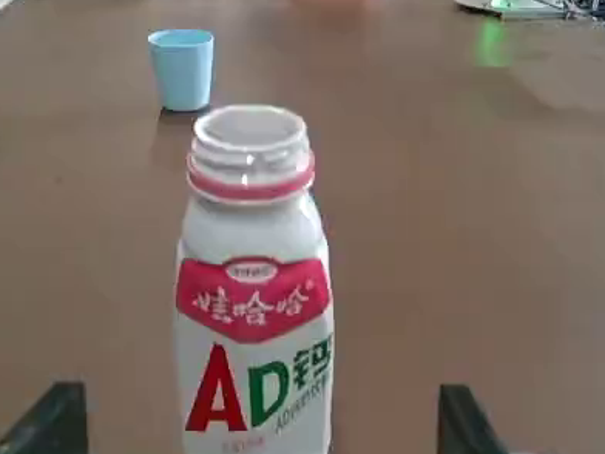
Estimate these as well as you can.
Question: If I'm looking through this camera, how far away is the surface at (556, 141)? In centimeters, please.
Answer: Estimated at 67.1 cm.

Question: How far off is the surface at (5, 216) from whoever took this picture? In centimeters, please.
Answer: About 50.5 cm from the camera.

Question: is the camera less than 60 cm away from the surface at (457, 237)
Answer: yes

